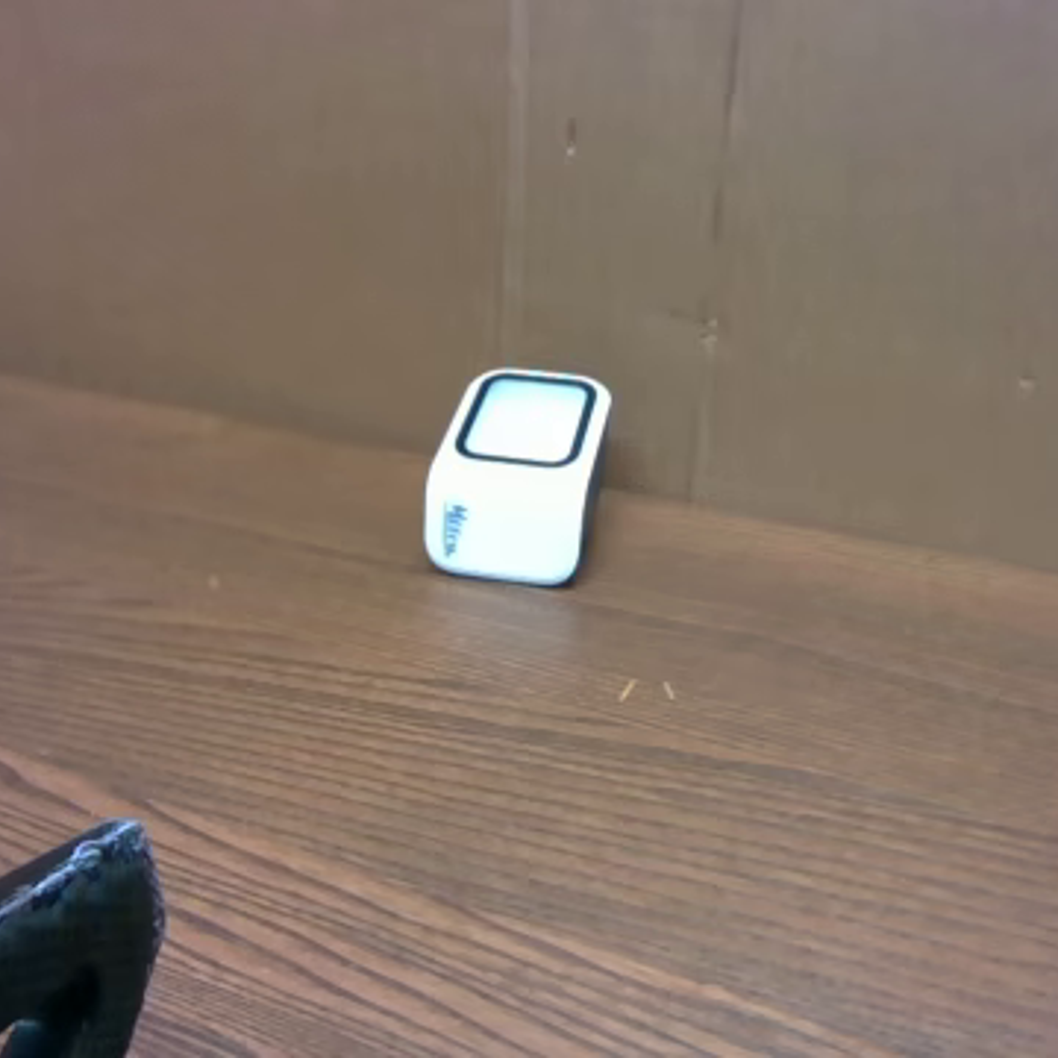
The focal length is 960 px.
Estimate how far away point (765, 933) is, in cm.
32.5
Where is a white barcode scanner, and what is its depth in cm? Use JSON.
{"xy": [521, 445], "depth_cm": 54.7}
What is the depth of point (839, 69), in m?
0.536
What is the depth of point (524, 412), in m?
0.567
